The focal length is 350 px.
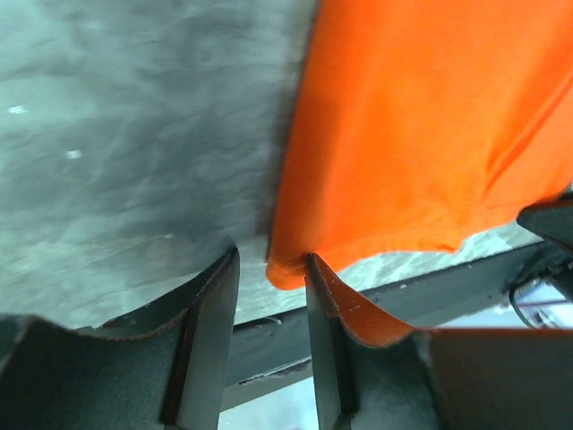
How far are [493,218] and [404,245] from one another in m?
0.07

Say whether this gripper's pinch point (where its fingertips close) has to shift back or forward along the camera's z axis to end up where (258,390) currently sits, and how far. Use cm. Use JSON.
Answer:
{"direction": "forward", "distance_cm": 12.1}

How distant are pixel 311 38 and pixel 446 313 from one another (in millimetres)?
347

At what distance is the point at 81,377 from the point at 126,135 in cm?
6.8

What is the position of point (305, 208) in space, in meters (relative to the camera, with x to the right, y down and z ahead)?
(0.008, -0.003, 0.135)

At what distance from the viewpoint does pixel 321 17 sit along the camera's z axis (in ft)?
0.30

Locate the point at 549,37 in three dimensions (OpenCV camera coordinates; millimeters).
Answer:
(99, -68, 130)

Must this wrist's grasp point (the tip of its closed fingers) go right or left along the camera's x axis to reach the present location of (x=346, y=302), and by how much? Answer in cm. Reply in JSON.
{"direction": "right", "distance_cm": 2.2}

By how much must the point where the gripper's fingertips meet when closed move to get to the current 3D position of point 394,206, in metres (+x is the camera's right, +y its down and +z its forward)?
(0.057, -0.023, 0.016)

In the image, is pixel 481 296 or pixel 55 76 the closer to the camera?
pixel 55 76

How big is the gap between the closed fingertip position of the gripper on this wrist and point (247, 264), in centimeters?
1.6

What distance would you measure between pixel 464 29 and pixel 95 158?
0.12m

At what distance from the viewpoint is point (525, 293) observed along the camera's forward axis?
42.7cm

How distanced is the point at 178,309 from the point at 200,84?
0.06 m

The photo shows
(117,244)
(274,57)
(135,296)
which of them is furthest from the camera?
(135,296)

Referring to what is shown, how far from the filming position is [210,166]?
0.11 meters

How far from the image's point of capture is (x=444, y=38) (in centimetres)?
11.2

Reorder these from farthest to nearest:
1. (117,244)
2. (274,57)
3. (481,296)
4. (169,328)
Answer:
(481,296)
(117,244)
(274,57)
(169,328)

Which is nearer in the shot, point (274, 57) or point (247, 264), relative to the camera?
point (274, 57)

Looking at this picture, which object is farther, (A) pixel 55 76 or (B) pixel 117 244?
(B) pixel 117 244

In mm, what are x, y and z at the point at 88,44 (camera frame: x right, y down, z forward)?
(-43, -38, 75)

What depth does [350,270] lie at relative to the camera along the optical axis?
0.681 feet

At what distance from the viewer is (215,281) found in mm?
107

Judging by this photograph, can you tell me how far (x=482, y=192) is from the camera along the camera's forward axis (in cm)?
18.7

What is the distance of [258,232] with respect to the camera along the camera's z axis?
0.15 m

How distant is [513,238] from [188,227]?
0.29 m

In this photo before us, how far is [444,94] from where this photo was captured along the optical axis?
0.13 metres
